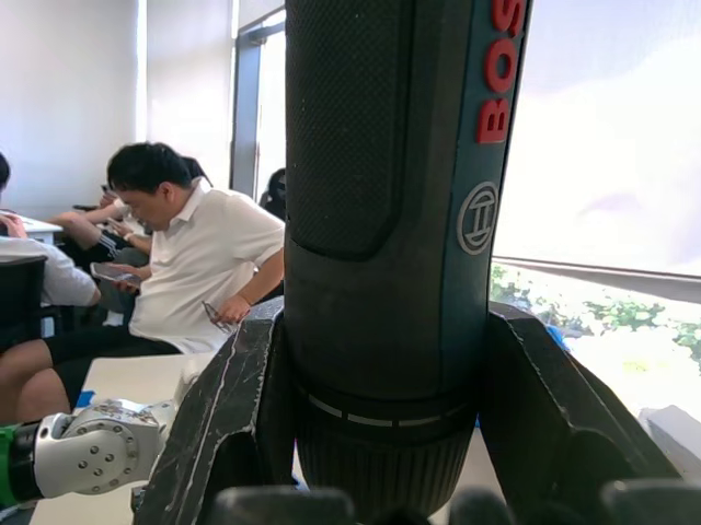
How much further from the lens than the spot at pixel x=104, y=447 is the spot at pixel x=211, y=318, in inches? Roughly is fine.
34 in.
Need the closer of the spot at pixel x=558, y=232 and the spot at pixel x=70, y=433 to the camera.
The spot at pixel x=70, y=433.
For this image, determine the depth of the spot at pixel x=549, y=257. Give it in inches. Roughly is fine.
38 in.
Distance between the spot at pixel x=558, y=232 and the spot at pixel x=122, y=407 please
Give it in inches. Roughly is fine.
35 in.
